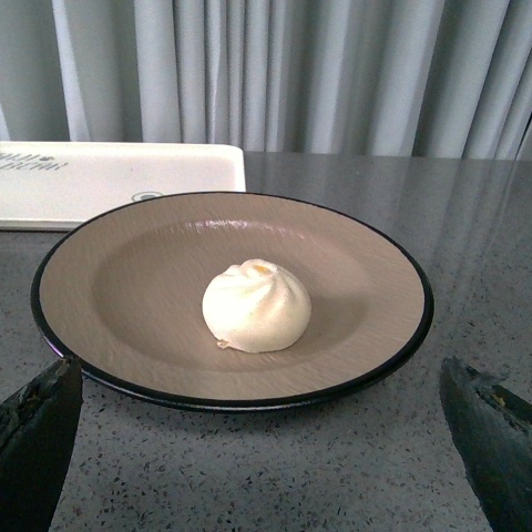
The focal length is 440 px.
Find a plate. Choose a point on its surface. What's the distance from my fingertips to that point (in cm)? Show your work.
Where the fingertips would meet: at (250, 370), depth: about 10.0 cm
Plate: at (120, 287), depth: about 28.1 cm
Ahead = object depth - fingertip depth = 28.1 - 10.0 = 18.1 cm
Right of the fingertips: about -6.8 cm
Down from the fingertips: about -1.2 cm
Straight-line distance = sqrt(ahead^2 + right^2 + down^2) = sqrt(18.1^2 + (-6.8)^2 + (-1.2)^2) = 19.4 cm
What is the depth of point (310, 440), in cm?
21.2
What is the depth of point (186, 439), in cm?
21.2
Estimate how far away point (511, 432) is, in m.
0.076
